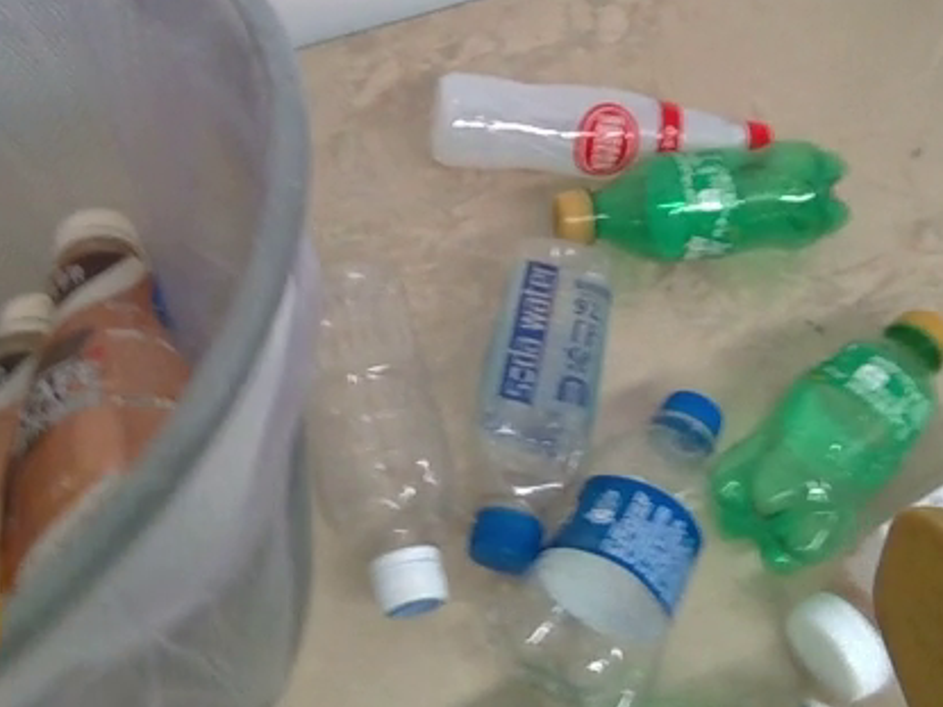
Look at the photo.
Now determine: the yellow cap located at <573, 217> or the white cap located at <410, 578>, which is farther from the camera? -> yellow cap
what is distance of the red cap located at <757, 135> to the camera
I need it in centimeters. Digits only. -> 53.4
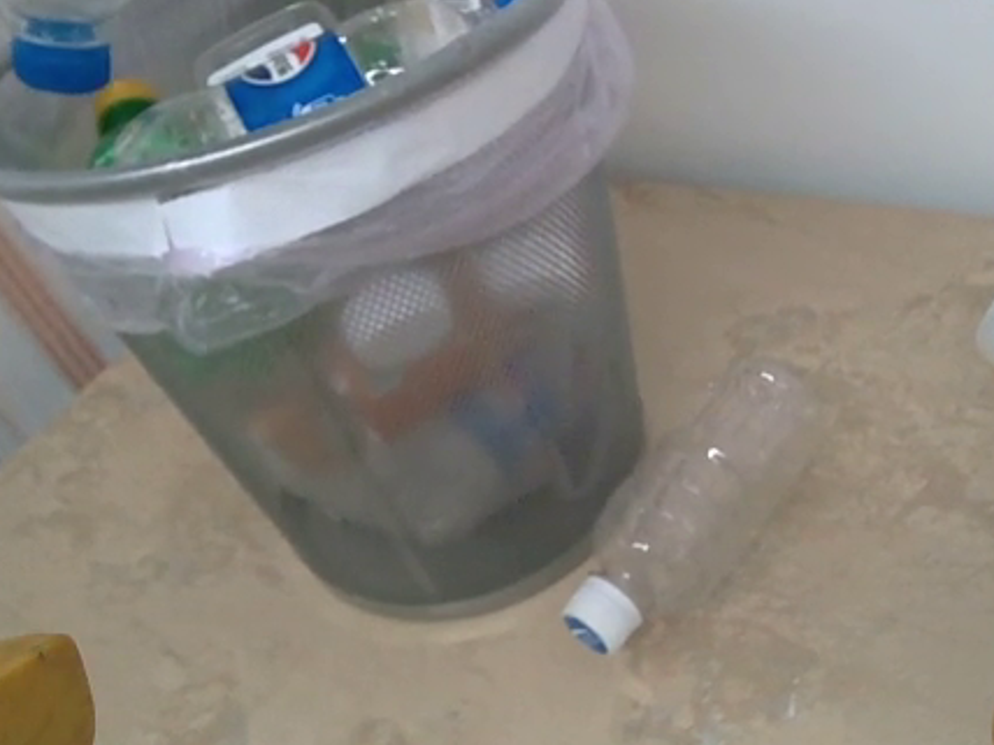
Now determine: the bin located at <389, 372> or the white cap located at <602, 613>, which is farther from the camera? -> white cap
